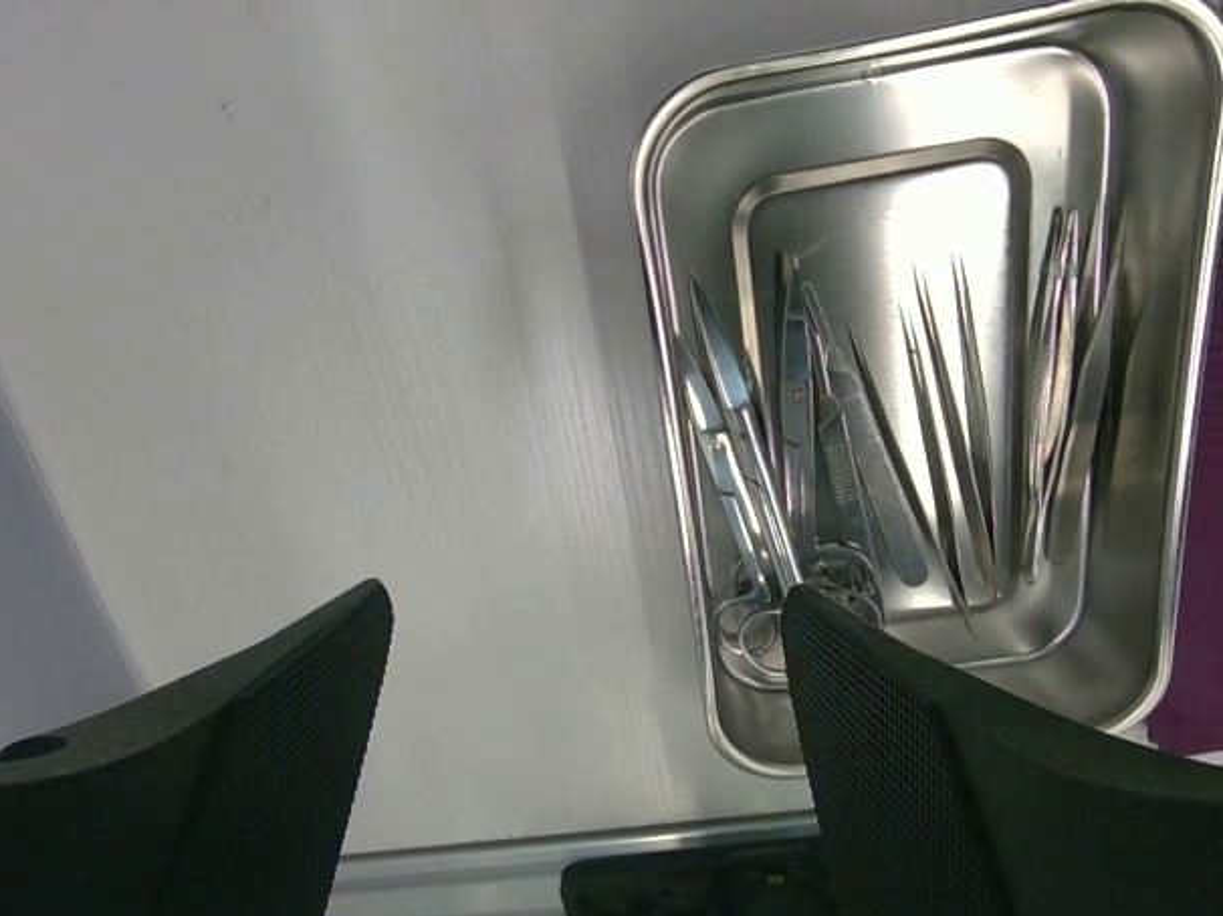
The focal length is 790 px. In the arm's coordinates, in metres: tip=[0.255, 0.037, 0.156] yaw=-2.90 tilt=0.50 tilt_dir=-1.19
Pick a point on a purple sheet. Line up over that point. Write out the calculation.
Purple sheet: pixel (1185, 725)
Where the gripper would land: (619, 400)
Gap right in the image ≈ 0.236 m
Gap up in the image ≈ -0.132 m
Image right, in the arm's axes = (cos(yaw), sin(yaw)) = (cos(-2.90), sin(-2.90)) = (-0.971, -0.239)
Image up, in the arm's axes = (-sin(yaw), cos(yaw)) = (0.239, -0.971)
Move = gap right × image right + gap up × image up = 0.236 × (-0.971, -0.239) + (-0.132) × (0.239, -0.971) = (-0.261, 0.072) m
Goal = tip + move = (0.255, 0.037) + (-0.261, 0.072) = (-0.006, 0.109) m
Distance to move = √((-0.261)² + 0.072²) = 0.271 m
Lined up before moving (within 0.02 m)? 0.271 ≥ 0.02, so no
